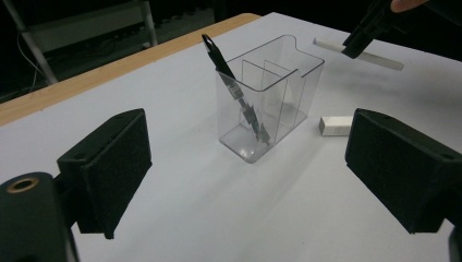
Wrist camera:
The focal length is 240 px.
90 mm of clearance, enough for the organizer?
No

